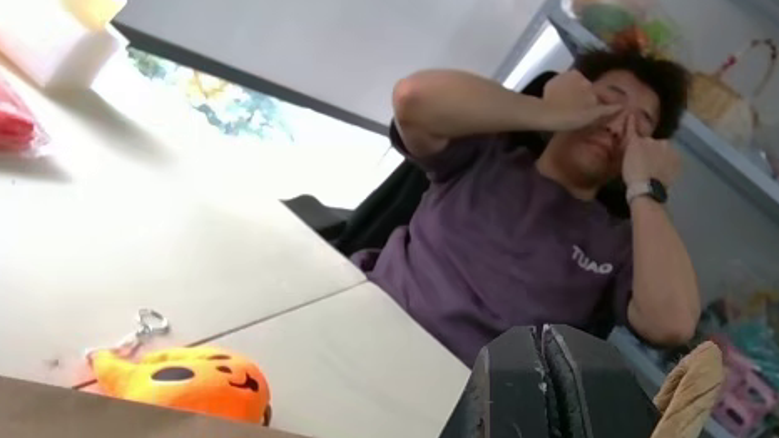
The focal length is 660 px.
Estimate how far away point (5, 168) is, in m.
0.421
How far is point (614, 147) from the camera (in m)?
0.959
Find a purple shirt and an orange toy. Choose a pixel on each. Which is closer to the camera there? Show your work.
Purple shirt: pixel (500, 251), depth ≈ 99.2 cm
Orange toy: pixel (218, 381), depth ≈ 32.0 cm
Depths: 32.0 < 99.2
Answer: orange toy
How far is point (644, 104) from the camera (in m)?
0.956
